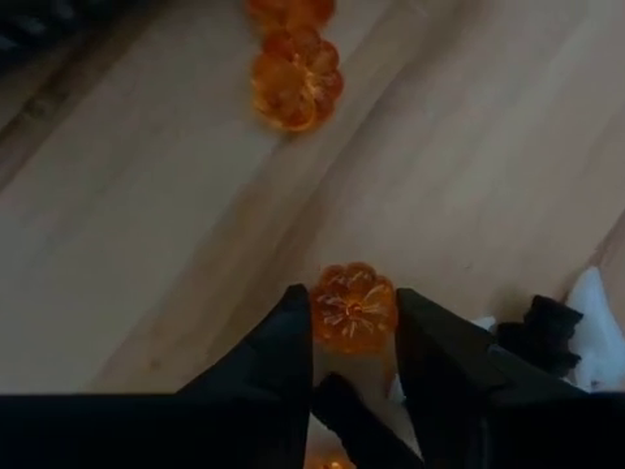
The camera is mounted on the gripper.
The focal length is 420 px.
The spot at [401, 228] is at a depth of 11.5 centimeters.
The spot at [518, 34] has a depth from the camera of 11.9 centimeters.
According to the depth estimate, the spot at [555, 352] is 11.3 centimeters from the camera.
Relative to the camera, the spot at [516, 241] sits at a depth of 12.0 centimeters.
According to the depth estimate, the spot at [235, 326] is 10.9 centimeters from the camera.
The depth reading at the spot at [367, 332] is 10.2 centimeters.
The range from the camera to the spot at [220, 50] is 10.7 centimeters.
